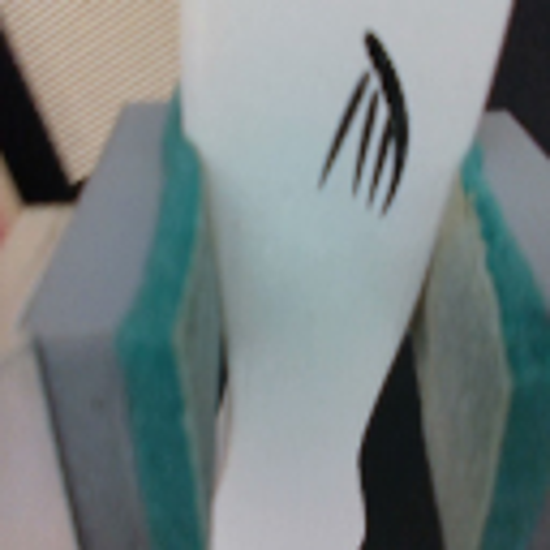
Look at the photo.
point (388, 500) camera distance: 9.6 inches
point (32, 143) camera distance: 8.1 inches
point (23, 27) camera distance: 7.7 inches
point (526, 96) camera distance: 7.6 inches
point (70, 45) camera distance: 7.7 inches
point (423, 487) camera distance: 9.5 inches
